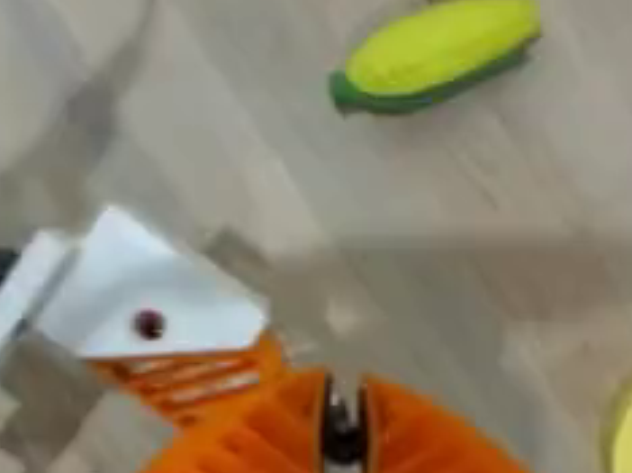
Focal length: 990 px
Please, the length of the yellow-green vegetable?
The estimated length of the yellow-green vegetable is 9.1 centimeters.
How wide is the yellow-green vegetable, for grasping purposes?
The yellow-green vegetable measures 3.9 centimeters across.
